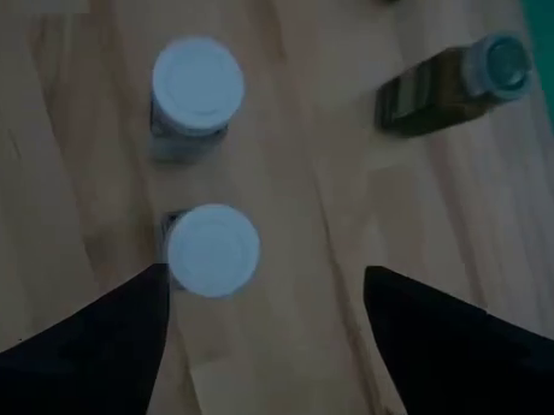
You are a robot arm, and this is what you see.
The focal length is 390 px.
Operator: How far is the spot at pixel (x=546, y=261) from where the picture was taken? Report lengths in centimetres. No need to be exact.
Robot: Estimated at 42 centimetres.
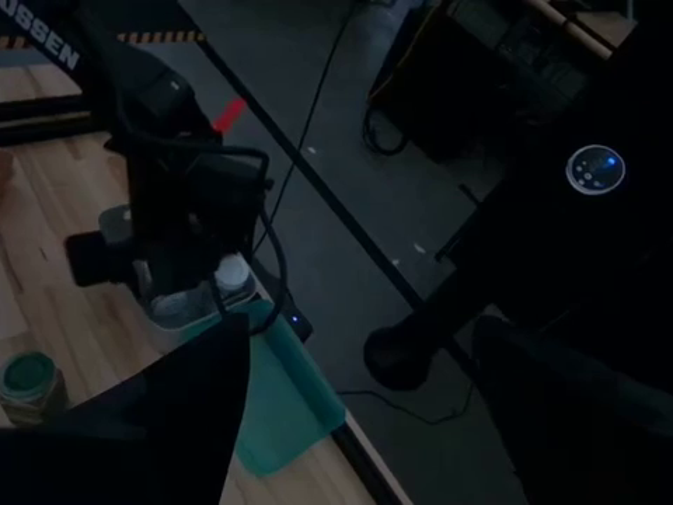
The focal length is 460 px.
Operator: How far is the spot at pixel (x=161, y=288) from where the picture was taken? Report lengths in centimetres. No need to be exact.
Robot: Estimated at 46 centimetres.
